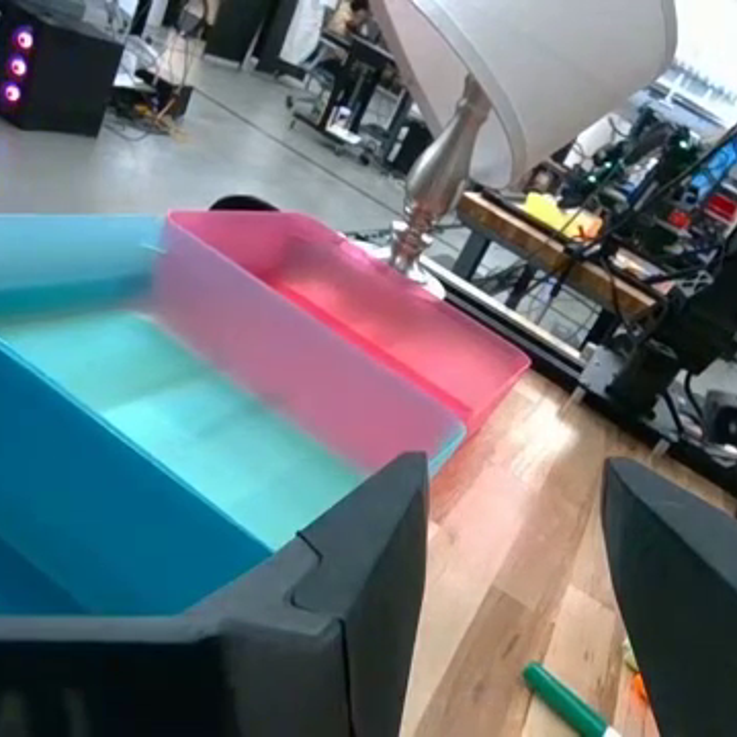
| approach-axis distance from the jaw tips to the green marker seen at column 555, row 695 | 15.5 centimeters. |
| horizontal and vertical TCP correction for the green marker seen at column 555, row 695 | Right 3.3 centimeters, down 20.3 centimeters. |
